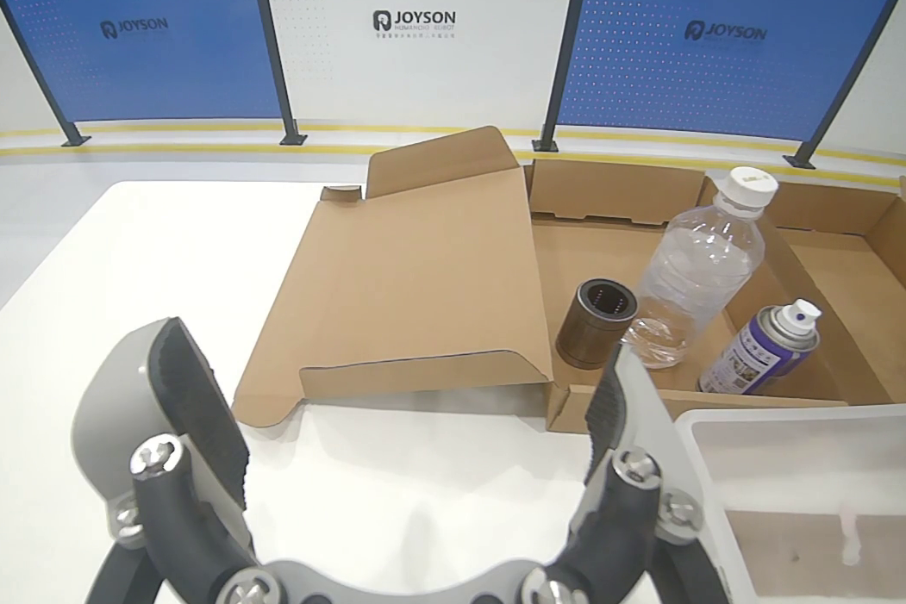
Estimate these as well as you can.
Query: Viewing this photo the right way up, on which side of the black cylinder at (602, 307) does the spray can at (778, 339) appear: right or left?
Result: Right
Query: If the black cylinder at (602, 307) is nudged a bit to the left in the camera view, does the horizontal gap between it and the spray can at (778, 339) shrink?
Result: No
